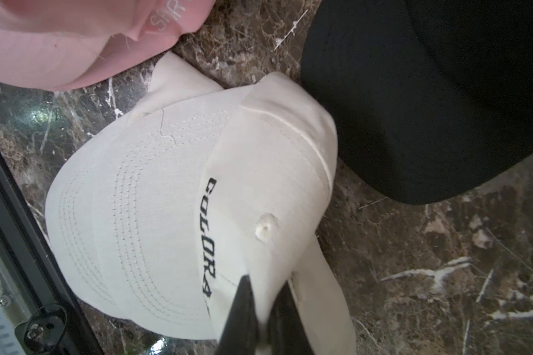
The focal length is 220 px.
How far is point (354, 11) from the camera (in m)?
0.146
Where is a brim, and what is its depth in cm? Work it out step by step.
Pixel: (424, 142)
Endpoints: (317, 12), (495, 175)
Apparent size = sqrt((495 - 317)^2 + (175 - 12)^2) = 241 px
Real size ≈ 16.9 cm
Depth = focal length * real size / apparent size = 220 * 16.9 / 241 = 15.4 cm
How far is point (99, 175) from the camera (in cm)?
16.7
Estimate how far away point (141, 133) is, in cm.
17.2
